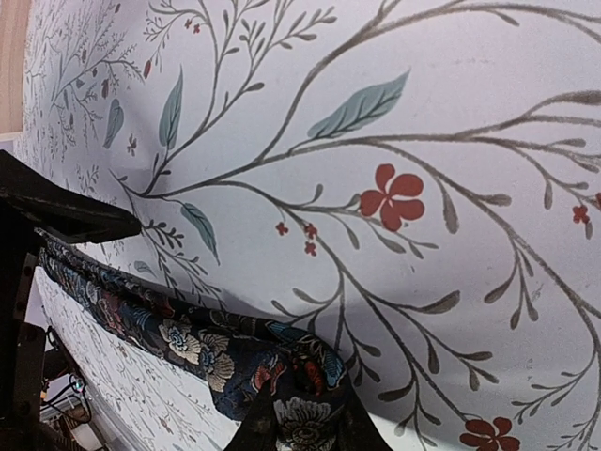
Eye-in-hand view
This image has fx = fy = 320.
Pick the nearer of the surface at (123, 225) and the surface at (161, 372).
Checking the surface at (123, 225) against the surface at (161, 372), the one with less depth is the surface at (123, 225).
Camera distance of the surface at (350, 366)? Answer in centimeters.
The range from the camera to the surface at (350, 366) is 9 centimeters.
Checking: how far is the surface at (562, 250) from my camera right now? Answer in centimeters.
Measured from the camera, the surface at (562, 250) is 5 centimeters away.
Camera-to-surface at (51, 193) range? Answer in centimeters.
Along the camera's viewing axis, the surface at (51, 193) is 10 centimeters out.
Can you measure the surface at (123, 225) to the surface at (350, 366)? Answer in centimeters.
The distance of the surface at (123, 225) from the surface at (350, 366) is about 9 centimeters.
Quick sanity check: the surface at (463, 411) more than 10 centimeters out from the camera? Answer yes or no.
no
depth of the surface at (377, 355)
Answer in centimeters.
The camera sees the surface at (377, 355) at a depth of 8 centimeters.
